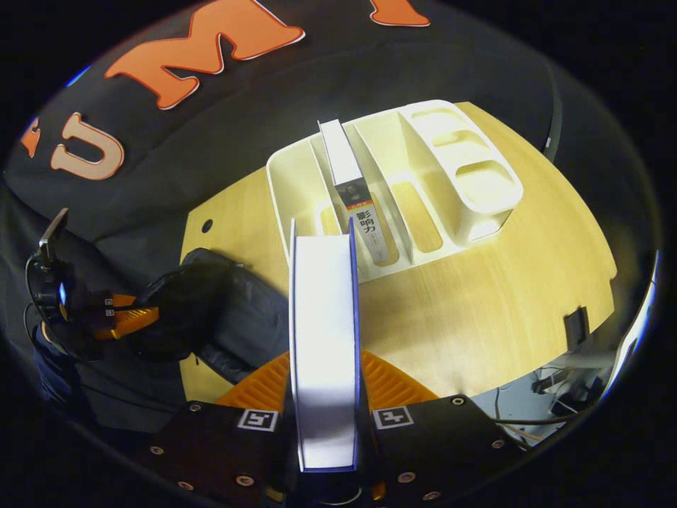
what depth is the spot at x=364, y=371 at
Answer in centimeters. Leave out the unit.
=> 11
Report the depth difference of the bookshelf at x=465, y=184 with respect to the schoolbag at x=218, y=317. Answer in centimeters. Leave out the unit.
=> -18
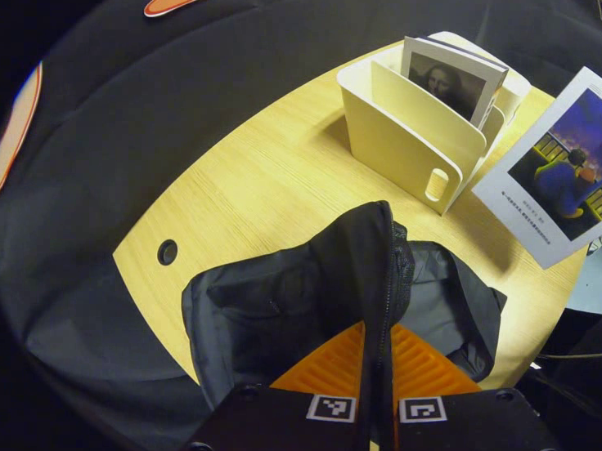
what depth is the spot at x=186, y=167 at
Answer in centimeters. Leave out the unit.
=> 59
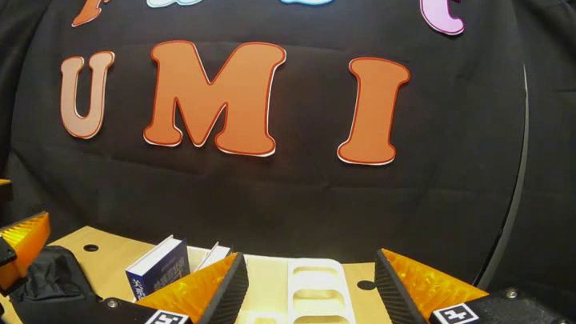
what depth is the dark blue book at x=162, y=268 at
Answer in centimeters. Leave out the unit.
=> 34
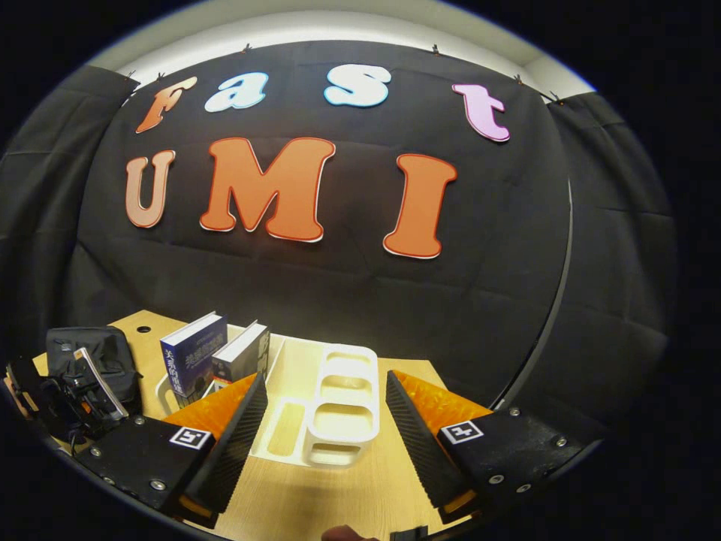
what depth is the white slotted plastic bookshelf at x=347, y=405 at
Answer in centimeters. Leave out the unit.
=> 30
